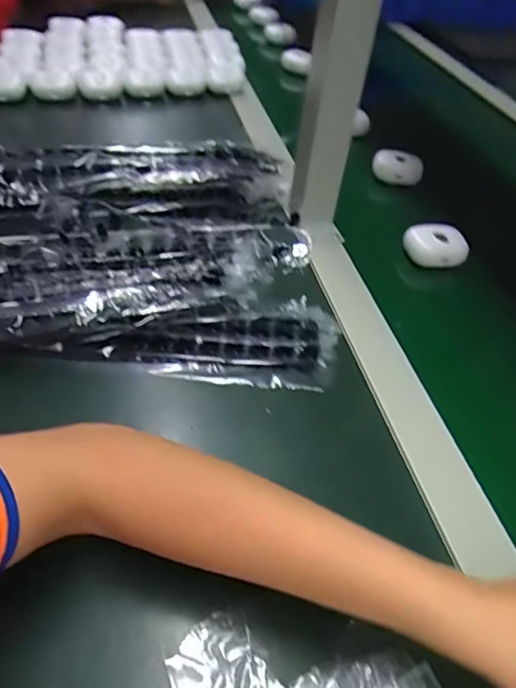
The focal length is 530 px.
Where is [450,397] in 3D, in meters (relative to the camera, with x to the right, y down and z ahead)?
(0.346, 0.095, 0.945)

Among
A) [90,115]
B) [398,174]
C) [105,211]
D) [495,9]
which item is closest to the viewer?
[105,211]

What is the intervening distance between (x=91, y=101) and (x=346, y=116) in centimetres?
42.1

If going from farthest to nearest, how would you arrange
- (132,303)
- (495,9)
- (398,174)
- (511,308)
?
(495,9) > (511,308) > (398,174) > (132,303)

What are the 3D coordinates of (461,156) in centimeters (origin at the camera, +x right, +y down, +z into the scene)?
(36.8, -33.9, 95.1)

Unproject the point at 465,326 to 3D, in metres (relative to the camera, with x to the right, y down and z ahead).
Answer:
(0.365, -0.031, 0.925)

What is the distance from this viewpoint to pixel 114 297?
0.39m

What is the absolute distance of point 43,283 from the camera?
38.4 cm

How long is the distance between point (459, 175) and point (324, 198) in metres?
0.54

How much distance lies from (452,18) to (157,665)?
1287 mm

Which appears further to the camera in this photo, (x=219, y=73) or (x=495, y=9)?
(x=495, y=9)

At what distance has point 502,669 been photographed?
7.81 inches

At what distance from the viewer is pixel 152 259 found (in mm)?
404

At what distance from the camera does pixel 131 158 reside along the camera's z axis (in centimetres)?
51.6

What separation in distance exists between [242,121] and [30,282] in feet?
1.87

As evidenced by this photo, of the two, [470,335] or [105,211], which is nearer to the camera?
[105,211]

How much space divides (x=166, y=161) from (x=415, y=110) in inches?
25.75

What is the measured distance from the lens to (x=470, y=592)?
0.21m

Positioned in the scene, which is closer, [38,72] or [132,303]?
[132,303]

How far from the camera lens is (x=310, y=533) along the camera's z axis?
23.4 cm

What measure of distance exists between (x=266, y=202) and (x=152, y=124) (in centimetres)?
32.9

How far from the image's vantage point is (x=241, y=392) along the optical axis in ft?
1.41

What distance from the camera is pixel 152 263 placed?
40.6 centimetres
